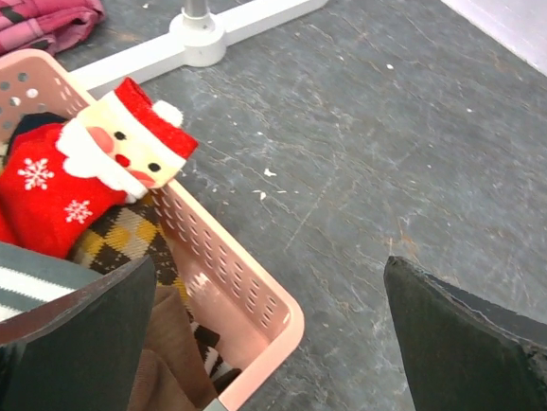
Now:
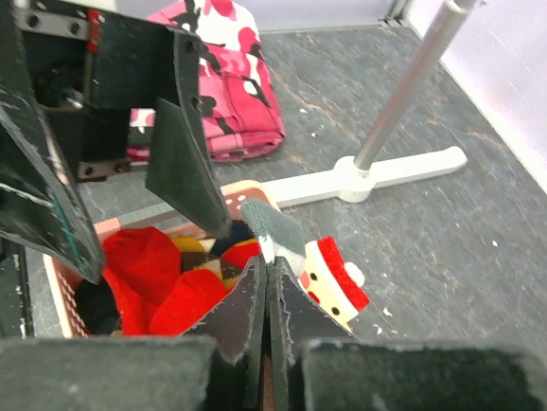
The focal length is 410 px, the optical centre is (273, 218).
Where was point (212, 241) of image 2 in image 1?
[6, 146]
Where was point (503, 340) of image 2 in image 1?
[417, 164]
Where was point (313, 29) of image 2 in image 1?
out of view
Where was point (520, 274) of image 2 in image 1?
[426, 90]
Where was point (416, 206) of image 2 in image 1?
[288, 51]
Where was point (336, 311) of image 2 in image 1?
[155, 166]
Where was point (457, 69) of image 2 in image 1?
out of view
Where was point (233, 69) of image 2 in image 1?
out of view
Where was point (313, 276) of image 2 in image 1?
[119, 134]
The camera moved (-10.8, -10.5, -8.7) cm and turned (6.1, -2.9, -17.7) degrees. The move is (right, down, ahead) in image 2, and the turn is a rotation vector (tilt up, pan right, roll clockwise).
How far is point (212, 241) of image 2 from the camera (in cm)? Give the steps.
In image 1: (6, 146)
Lens distortion: small
Without the rotation = (6, 146) rotated by (-6.1, 2.9, 17.7) degrees = (66, 121)
Shift in x = 66 − 212 = -146 px
Pixels from centre = 66 − 273 = -207 px
Depth = (focal length × move right − pixels from centre × move ahead) ÷ shift = (410 × (-10.8) − (-207) × (-8.7)) ÷ (-146) = (-4428 − 1800.9) ÷ (-146) = -6228.9 ÷ (-146) = 42.7 cm
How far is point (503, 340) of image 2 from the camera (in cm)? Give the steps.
In image 1: (417, 164)
Lens distortion: small
Without the rotation = (417, 164) rotated by (-6.1, 2.9, 17.7) degrees = (443, 257)
Shift in y = 257 − 340 = -83 px
Pixels from centre = 257 − 218 = 39 px
Depth = (focal length × move down − pixels from centre × move ahead) ÷ shift = (410 × (-10.5) − 39 × (-8.7)) ÷ (-83) = (-4305 − (-339.3)) ÷ (-83) = -3965.7 ÷ (-83) = 47.8 cm
